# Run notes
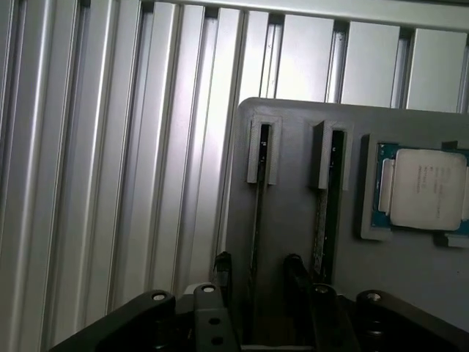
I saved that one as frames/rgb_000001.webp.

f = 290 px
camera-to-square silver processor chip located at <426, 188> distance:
15.0 centimetres
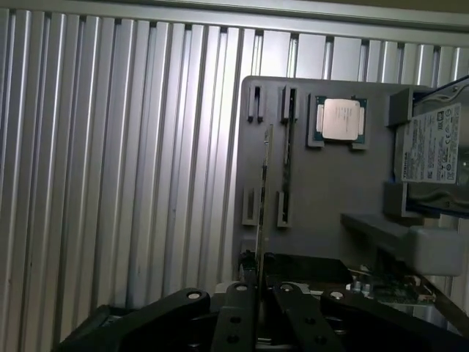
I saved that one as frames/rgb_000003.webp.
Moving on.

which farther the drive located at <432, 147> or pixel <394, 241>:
the drive located at <432, 147>
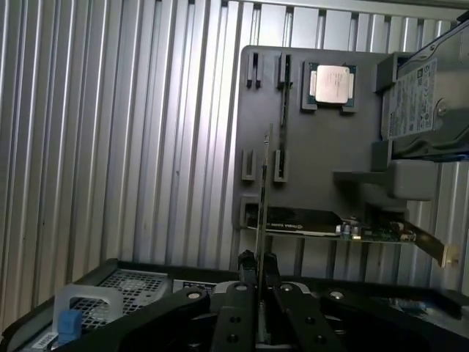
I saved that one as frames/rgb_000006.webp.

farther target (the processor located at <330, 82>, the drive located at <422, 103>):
the processor
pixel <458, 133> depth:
21.1 centimetres
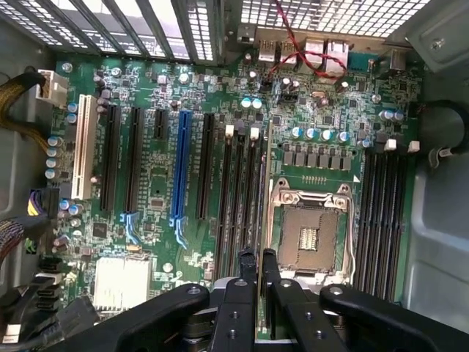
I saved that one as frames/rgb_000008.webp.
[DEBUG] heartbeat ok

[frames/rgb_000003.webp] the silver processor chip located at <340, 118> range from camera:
29.5 centimetres
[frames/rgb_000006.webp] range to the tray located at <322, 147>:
33.6 centimetres
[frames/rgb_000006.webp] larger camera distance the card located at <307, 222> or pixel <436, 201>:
pixel <436, 201>
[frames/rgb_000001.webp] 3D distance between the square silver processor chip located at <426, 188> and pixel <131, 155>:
17.0 centimetres
